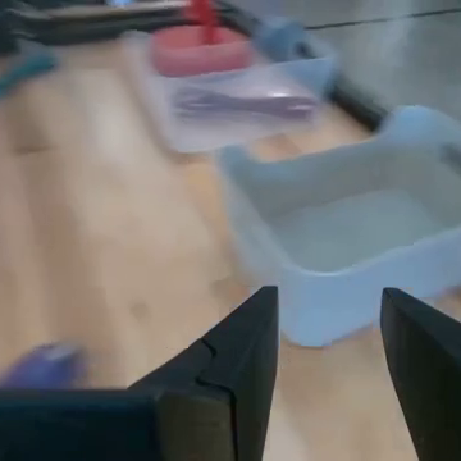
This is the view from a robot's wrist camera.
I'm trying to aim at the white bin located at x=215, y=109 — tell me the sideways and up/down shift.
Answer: 8.6cm left, then 2.6cm up
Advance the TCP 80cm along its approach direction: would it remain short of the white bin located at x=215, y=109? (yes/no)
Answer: no
